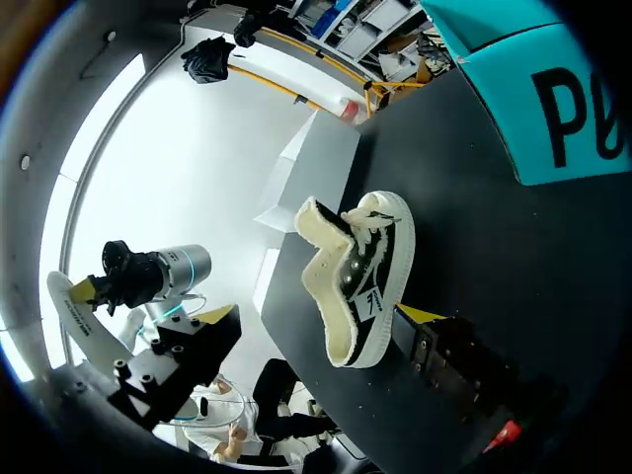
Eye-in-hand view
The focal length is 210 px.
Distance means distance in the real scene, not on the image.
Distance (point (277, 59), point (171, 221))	71.9 in.
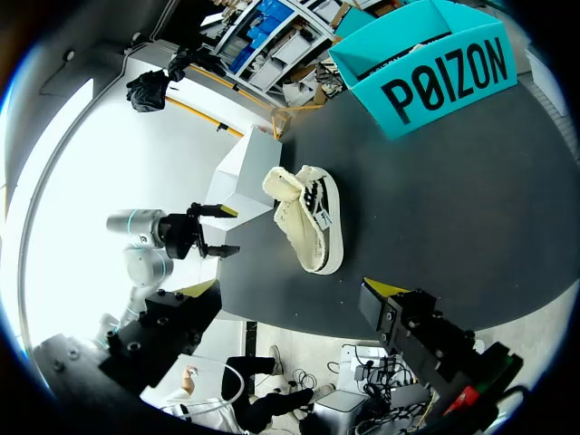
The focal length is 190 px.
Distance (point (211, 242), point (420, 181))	66.1 in.
